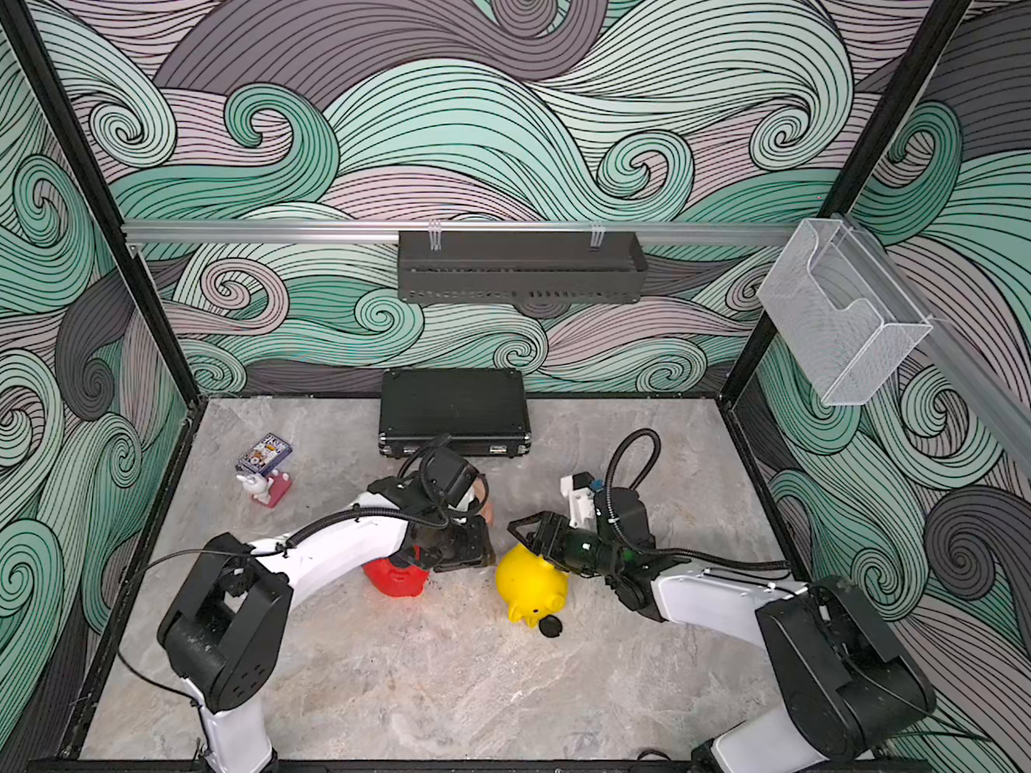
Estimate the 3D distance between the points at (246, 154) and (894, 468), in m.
1.099
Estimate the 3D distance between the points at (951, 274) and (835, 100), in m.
0.307
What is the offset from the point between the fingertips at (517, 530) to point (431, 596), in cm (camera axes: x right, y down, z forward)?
-13.9, 11.4, 3.1
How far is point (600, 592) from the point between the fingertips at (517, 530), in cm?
18.4
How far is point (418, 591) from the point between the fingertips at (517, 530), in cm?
18.9
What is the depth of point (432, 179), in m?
0.911
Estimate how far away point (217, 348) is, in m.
1.193
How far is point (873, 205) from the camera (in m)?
0.874
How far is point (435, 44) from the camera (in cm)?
77.7
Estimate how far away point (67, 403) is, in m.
0.868
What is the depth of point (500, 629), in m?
0.901
